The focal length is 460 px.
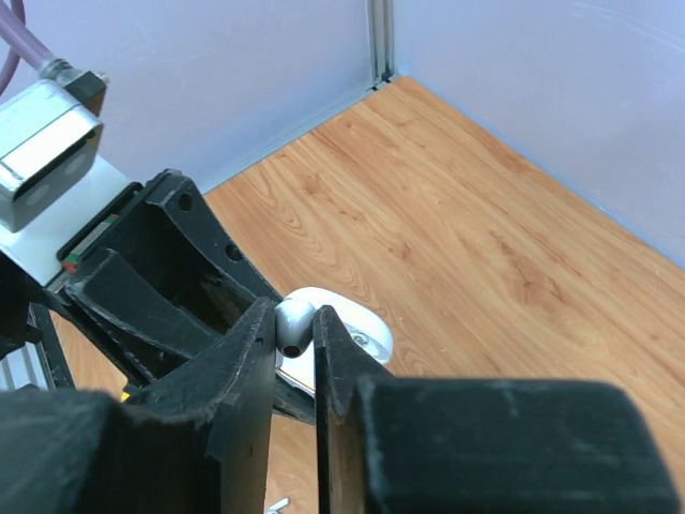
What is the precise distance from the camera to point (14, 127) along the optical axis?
140 mm

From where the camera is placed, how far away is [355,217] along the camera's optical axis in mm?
679

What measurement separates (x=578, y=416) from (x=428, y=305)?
0.570 m

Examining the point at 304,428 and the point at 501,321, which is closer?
the point at 304,428

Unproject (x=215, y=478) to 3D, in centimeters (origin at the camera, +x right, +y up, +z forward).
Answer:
(-1.7, -2.9, 6.0)

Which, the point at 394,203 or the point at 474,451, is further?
the point at 394,203

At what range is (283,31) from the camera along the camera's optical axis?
701 mm

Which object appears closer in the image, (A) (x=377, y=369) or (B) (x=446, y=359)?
(A) (x=377, y=369)

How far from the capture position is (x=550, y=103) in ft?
1.997

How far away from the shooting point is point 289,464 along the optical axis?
51.0 centimetres

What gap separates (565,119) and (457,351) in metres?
0.328

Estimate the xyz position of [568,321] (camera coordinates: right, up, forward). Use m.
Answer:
(0.269, -0.077, 0.565)

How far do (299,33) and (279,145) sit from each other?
0.632 ft

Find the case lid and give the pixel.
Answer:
(359,330)

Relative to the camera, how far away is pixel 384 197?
69.2 centimetres

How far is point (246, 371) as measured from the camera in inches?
3.45

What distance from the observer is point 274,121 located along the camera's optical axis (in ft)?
2.666
